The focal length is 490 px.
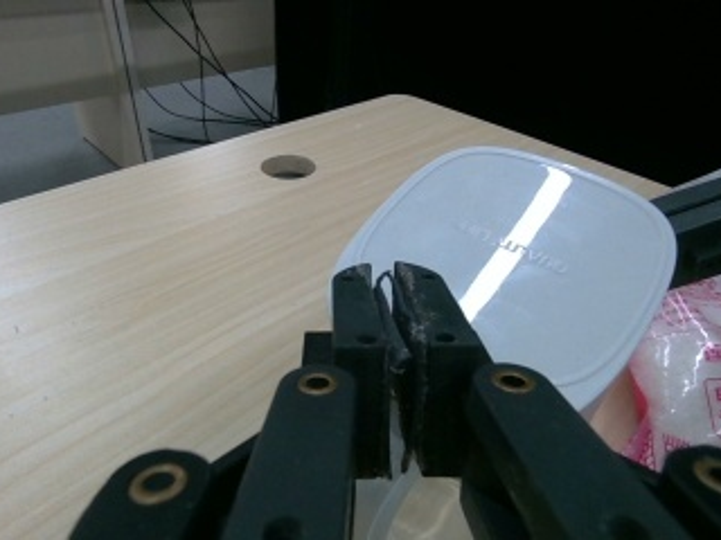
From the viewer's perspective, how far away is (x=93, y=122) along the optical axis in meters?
1.826

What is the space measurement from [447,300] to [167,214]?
31.4 cm

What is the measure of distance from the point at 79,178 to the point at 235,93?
2.199 feet

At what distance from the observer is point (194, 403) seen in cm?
23.0

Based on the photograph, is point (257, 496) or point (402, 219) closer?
point (257, 496)

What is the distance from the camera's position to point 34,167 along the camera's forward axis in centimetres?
177.7

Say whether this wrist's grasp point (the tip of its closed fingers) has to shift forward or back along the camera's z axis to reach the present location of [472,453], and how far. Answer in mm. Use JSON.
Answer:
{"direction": "back", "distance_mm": 36}

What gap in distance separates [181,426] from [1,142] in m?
2.261

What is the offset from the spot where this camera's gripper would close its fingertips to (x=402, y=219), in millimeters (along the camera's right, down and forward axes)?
(7, -23, 39)

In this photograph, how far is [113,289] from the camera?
0.291 m

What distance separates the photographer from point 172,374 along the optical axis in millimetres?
242

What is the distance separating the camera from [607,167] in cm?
47.8

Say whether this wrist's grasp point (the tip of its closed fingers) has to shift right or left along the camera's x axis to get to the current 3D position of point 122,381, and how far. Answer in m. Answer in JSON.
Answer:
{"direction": "left", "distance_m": 0.123}

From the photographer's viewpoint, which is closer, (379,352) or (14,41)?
(379,352)

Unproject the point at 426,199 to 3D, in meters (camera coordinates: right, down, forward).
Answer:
(0.021, -0.023, 0.160)

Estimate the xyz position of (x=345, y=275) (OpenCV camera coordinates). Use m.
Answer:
(-0.004, 0.001, 0.116)

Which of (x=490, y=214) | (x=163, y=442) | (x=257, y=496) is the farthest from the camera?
(x=163, y=442)

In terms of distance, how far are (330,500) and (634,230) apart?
4.32 inches

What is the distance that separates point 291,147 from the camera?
0.474 m

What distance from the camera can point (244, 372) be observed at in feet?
0.813

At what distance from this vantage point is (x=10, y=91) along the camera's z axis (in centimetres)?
132.0

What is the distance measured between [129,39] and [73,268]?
1.439 metres

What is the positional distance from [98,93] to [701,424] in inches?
67.59

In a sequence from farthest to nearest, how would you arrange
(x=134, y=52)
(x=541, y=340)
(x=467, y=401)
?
(x=134, y=52) → (x=541, y=340) → (x=467, y=401)

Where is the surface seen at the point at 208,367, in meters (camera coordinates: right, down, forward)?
(-0.078, 0.050, 0.248)

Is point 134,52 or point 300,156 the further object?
point 134,52

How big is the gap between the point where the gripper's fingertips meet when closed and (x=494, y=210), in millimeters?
57
